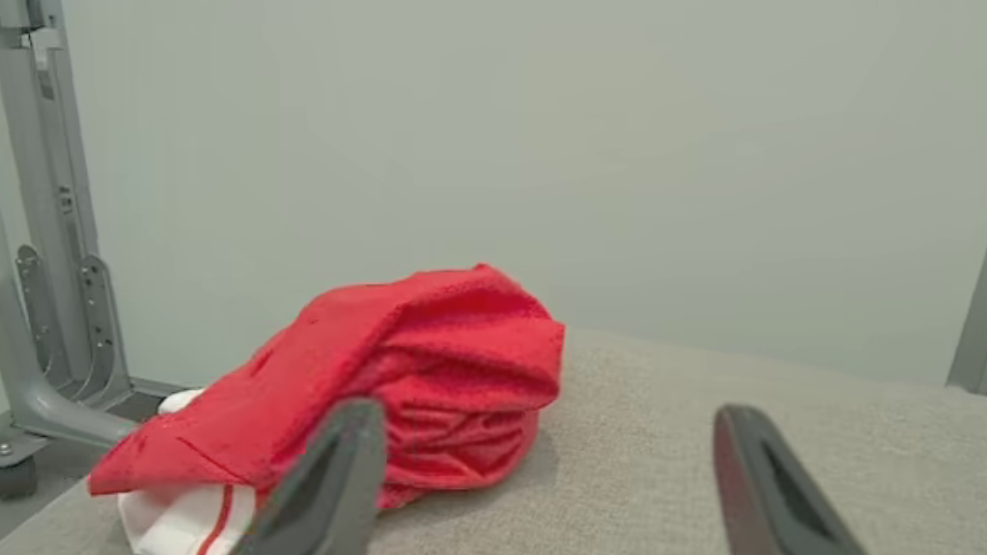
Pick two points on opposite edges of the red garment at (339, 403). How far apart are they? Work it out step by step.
Real size ~ 17.8 cm
Edges: (117, 446), (560, 361)
Size in the image = sqrt((560 - 117)**2 + (446 - 361)**2) = 451 px
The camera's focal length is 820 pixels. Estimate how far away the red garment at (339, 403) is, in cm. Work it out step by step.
Depth = focal length * real size / size in the image = 820 * 17.8 / 451 = 32.4 cm
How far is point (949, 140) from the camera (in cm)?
70.1
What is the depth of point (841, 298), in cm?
78.2
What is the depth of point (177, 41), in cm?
85.7
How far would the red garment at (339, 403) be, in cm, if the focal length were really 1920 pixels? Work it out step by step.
Depth = focal length * real size / size in the image = 1920 * 17.8 / 451 = 75.8 cm
